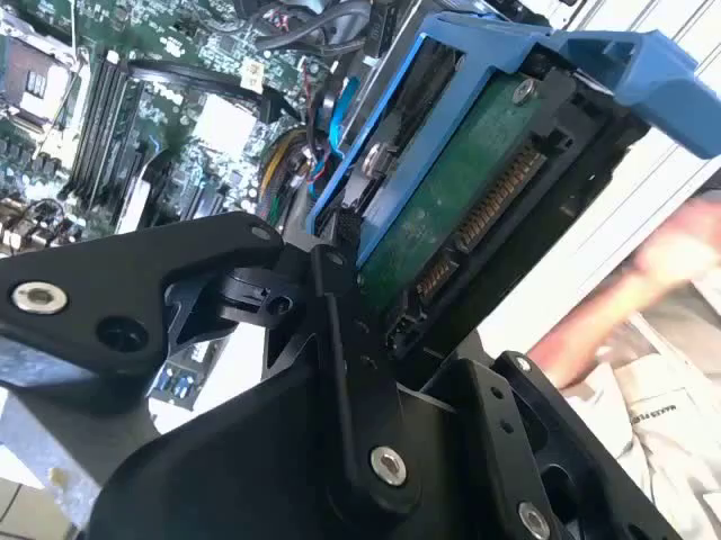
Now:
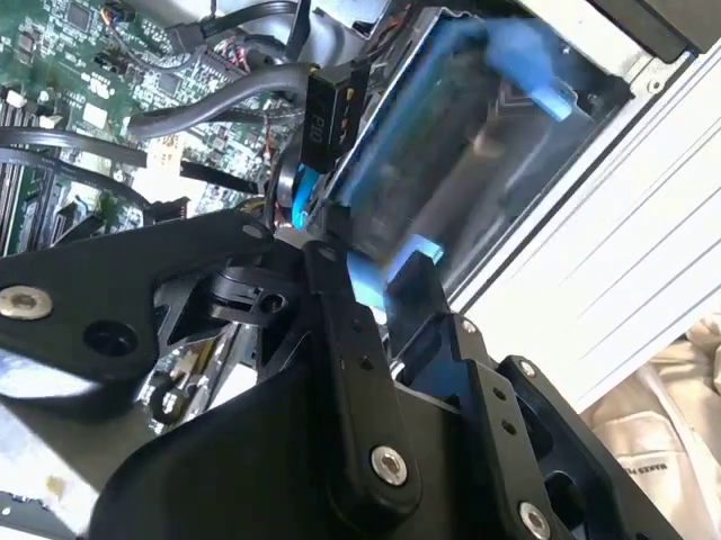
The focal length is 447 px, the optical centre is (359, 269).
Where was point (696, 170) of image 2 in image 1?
hidden
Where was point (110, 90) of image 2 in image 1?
[182, 50]
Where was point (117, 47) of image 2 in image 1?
[189, 16]
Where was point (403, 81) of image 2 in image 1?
[411, 24]
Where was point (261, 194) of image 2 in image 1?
[304, 122]
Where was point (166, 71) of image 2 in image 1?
[225, 34]
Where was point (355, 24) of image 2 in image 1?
out of view
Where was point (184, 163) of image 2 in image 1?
[262, 86]
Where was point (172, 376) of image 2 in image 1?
hidden
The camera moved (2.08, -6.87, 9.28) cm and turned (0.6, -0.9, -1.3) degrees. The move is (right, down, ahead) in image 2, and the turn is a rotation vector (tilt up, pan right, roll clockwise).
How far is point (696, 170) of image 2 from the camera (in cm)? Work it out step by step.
Match in image 1: hidden, so can't triangulate
Depth by eye ≈ 32.5 cm
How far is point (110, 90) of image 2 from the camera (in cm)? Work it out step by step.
Match in image 1: (182, 50)
Lens distortion: small
Corrected for the turn = (182, 50) rotated by (-0.6, 0.9, 1.3) degrees = (196, 53)
Shift in x = 196 - 110 = 86 px
Pixels from centre = 196 - 359 = -163 px
Depth = (focal length * move right - pixels from centre * move ahead) / shift = (447 * 2.08 - (-163) * 9.28) / 86 = (929.76 - (-1512.64)) / 86 = 2442.4 / 86 = 28.4 cm
